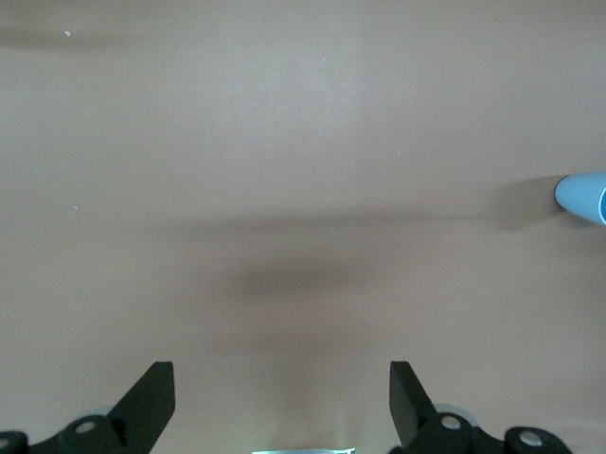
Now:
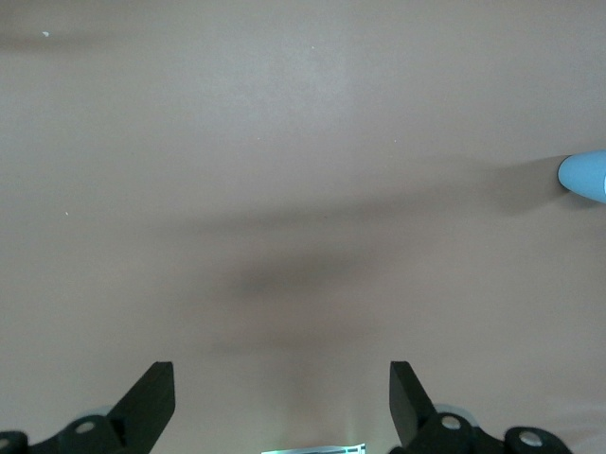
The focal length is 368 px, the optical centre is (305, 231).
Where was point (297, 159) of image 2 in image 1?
[303, 166]
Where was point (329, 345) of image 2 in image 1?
[325, 349]
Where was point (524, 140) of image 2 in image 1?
[523, 158]
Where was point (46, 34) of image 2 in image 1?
[68, 34]
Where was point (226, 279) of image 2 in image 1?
[228, 279]
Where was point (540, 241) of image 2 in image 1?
[535, 257]
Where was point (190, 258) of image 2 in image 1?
[194, 257]
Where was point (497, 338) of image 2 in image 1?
[489, 349]
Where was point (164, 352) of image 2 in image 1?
[163, 352]
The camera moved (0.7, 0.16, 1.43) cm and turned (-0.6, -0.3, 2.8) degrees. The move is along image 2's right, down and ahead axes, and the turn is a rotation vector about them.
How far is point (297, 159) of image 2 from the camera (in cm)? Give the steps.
Match in image 1: (303, 166)
Lens distortion: small
Corrected for the turn = (303, 166) rotated by (0.6, 0.3, -2.8) degrees = (302, 162)
Parallax in x = 302 - 297 = 5 px, too small to triangulate
Depth by eye ≈ 54.6 cm
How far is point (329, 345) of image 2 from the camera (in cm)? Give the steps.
Match in image 1: (325, 349)
Lens distortion: small
Corrected for the turn = (325, 349) rotated by (0.6, 0.3, -2.8) degrees = (332, 344)
Parallax in x = 332 - 329 = 3 px, too small to triangulate
Depth by eye ≈ 63.8 cm
